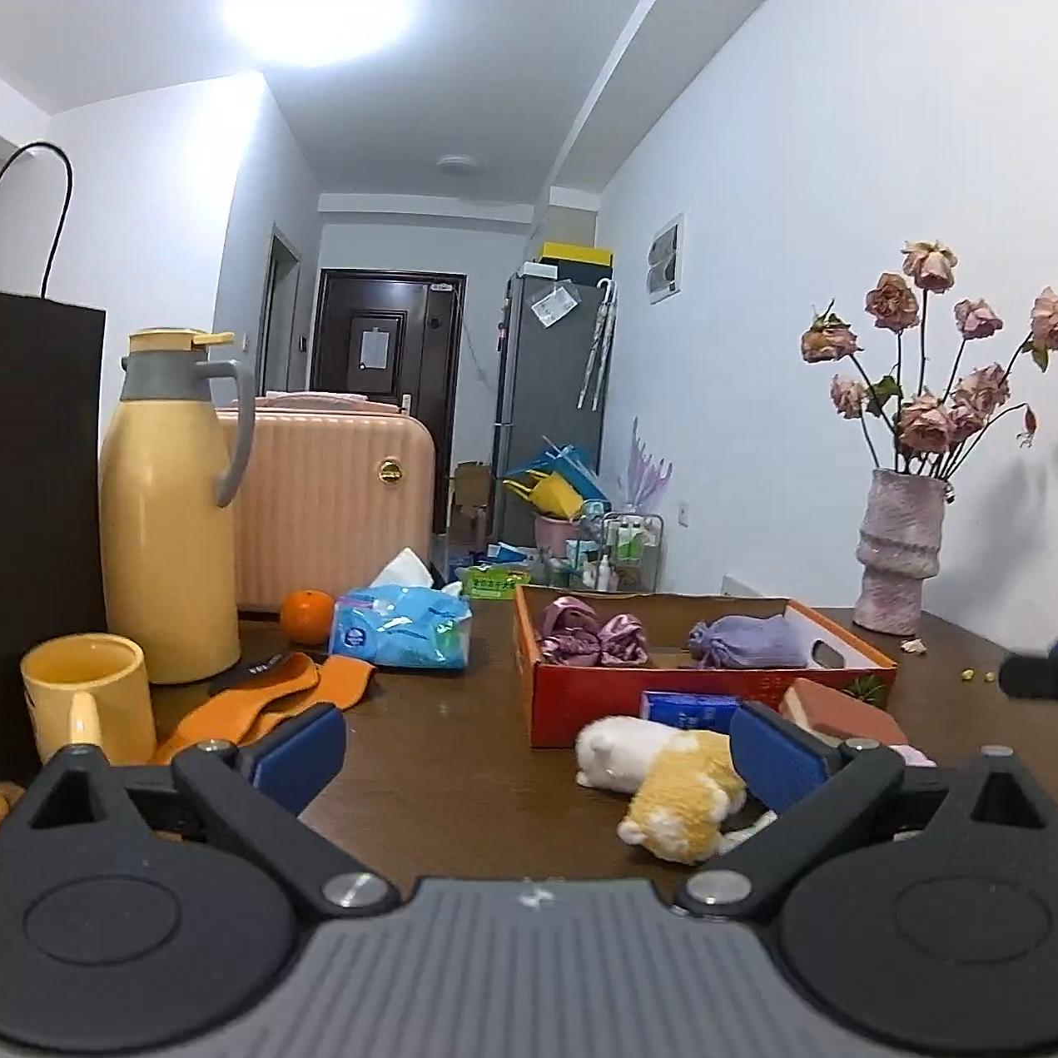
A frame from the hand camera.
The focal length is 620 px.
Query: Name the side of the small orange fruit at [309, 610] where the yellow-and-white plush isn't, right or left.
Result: left
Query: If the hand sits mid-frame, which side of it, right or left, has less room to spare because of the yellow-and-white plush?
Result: right
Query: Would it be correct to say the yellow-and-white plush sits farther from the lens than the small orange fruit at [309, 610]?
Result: no
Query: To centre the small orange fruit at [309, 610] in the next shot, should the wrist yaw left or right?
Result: left
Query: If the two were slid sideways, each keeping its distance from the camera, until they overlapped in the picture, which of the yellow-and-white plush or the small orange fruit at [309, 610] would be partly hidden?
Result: the small orange fruit
